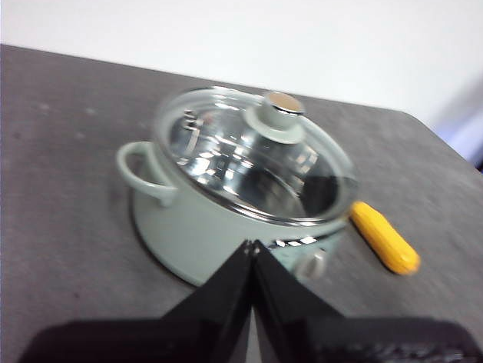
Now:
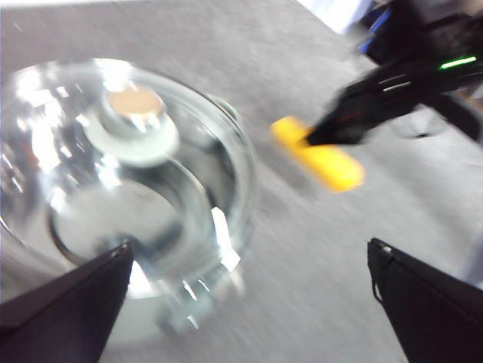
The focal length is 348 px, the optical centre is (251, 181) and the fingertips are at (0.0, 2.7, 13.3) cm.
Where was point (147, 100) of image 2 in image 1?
[292, 104]
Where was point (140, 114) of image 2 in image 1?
[285, 108]
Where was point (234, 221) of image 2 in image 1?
[328, 216]
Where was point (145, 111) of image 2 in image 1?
[289, 108]
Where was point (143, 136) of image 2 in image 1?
[281, 124]
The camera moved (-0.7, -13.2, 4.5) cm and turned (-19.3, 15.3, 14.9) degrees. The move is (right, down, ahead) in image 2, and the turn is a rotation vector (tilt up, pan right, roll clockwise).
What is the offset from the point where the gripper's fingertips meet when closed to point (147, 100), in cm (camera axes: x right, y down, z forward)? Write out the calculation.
Same point in image 1: (292, 104)
Lens distortion: small
With the camera's turn undone = (292, 104) rotated by (19.3, -15.3, -14.9) degrees = (156, -33)
Disparity in y = -33 - 100 = -133 px
Pixels from centre = -33 - 181 = -214 px
Depth = (focal length * move down - pixels from centre * move ahead) / disparity = (348 * (-13.2) - (-214) * 4.5) / (-133) = (-4593.6 - (-963)) / (-133) = -3630.6 / (-133) = 27.3 cm
Right of the camera = (x - centre x) * depth / focal length = (147 - 251) * 27.3 / 348 = -8.2 cm
Down from the camera = (y - centre y) * depth / focal length = (100 - 181) * 27.3 / 348 = -6.4 cm
From the fingertips = (right, down, depth) - fingertips = (-8.2, -6.4, 27.3) - (0.0, 2.7, 13.3) = (-8.2, -9.1, 14.0) cm
Is that point where the fingertips would close? no
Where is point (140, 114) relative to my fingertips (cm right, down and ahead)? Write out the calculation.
Same point in image 1: (285, 108)
Lens distortion: small
With the camera's turn undone = (285, 108) rotated by (19.3, -15.3, -14.9) degrees = (149, -26)
Disparity in y = -26 - 114 = -140 px
Pixels from centre = -26 - 181 = -207 px
Depth = (focal length * move down - pixels from centre * move ahead) / disparity = (348 * (-13.2) - (-207) * 4.5) / (-140) = (-4593.6 - (-931.5)) / (-140) = -3662.1 / (-140) = 26.2 cm
Right of the camera = (x - centre x) * depth / focal length = (140 - 251) * 26.2 / 348 = -8.4 cm
Down from the camera = (y - centre y) * depth / focal length = (114 - 181) * 26.2 / 348 = -5.0 cm
From the fingertips = (right, down, depth) - fingertips = (-8.4, -5.0, 26.2) - (0.0, 2.7, 13.3) = (-8.4, -7.7, 12.9) cm
Is that point where the fingertips would close? no
